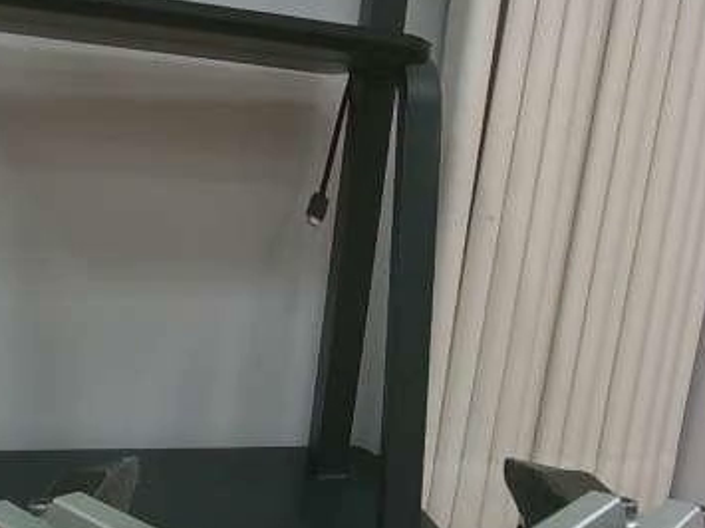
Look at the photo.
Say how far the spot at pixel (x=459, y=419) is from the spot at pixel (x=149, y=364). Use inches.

15.4in

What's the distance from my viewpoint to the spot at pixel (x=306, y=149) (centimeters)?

97.8cm

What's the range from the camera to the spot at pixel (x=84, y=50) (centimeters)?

87.1cm

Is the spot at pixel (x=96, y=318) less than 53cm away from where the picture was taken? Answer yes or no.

no

